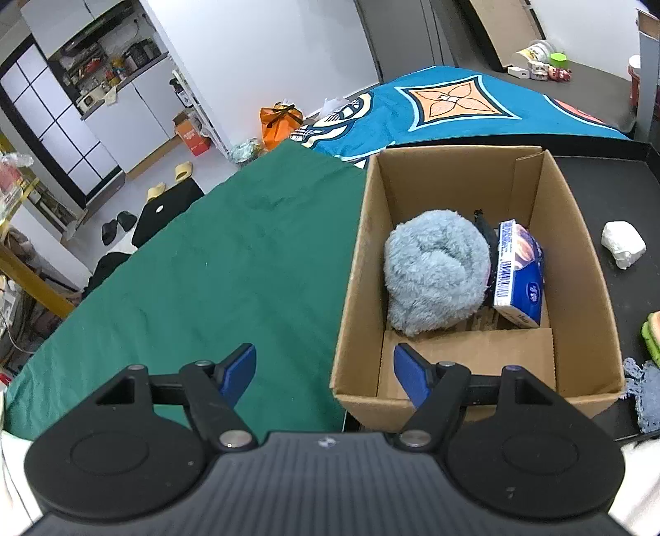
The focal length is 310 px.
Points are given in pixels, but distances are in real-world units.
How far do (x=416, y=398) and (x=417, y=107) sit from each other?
1.654 feet

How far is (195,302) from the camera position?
366 mm

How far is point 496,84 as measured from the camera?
42.5 cm

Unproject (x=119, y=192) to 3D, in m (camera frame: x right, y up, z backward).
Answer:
(-1.737, 0.702, -2.112)

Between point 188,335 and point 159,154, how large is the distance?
238.1cm

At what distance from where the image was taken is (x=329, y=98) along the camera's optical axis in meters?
1.402

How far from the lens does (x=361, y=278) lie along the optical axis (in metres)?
0.174

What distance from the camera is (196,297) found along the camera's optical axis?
37.1 centimetres

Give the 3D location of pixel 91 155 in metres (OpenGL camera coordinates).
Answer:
(-2.201, 1.134, -2.103)

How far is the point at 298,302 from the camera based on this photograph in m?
0.313

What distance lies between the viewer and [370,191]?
21.0 centimetres

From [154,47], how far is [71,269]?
187.9cm

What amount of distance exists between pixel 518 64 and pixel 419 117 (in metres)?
0.405

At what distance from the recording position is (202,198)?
506 mm

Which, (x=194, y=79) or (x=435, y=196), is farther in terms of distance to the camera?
(x=194, y=79)

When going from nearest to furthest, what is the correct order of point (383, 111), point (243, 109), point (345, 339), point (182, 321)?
point (345, 339) < point (182, 321) < point (383, 111) < point (243, 109)

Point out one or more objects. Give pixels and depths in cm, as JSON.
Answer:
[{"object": "cardboard box", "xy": [576, 264], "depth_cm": 14.9}]

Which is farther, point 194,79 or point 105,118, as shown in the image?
point 105,118
